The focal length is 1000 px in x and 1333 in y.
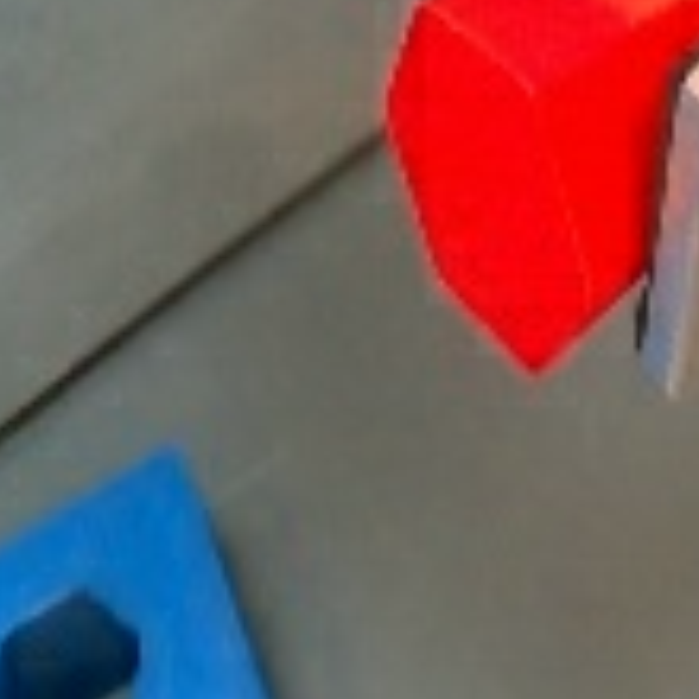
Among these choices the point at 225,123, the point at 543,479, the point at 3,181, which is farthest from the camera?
the point at 225,123

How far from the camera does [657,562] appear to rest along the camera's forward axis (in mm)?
319

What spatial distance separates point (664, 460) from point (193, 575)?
0.162m

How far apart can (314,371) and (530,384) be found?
0.080m

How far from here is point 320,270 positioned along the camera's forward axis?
0.397m

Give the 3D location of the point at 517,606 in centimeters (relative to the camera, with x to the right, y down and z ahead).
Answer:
(5.5, 6.3, 32.0)

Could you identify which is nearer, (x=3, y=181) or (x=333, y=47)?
(x=3, y=181)

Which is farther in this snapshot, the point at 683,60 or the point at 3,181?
the point at 3,181

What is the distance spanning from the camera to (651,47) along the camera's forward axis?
0.121 meters

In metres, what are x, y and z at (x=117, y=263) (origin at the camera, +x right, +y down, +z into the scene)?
(-0.083, -0.023, 0.386)

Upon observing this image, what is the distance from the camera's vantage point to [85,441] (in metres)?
0.375

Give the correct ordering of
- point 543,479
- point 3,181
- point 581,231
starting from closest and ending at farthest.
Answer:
point 581,231, point 543,479, point 3,181

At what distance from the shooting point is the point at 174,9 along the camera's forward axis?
386 mm

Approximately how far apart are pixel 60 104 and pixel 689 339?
300mm

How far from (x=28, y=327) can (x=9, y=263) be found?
0.058 feet

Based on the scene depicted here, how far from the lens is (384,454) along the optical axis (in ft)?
1.163

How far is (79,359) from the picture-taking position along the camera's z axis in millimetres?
384

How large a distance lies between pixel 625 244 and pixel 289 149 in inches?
11.45

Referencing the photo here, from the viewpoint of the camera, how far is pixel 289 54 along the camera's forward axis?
1.317 ft

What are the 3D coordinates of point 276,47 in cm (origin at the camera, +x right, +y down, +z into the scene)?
(-2.7, -8.8, 40.0)

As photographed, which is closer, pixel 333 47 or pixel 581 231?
pixel 581 231

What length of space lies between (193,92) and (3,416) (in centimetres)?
11.2

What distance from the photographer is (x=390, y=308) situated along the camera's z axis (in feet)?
1.259
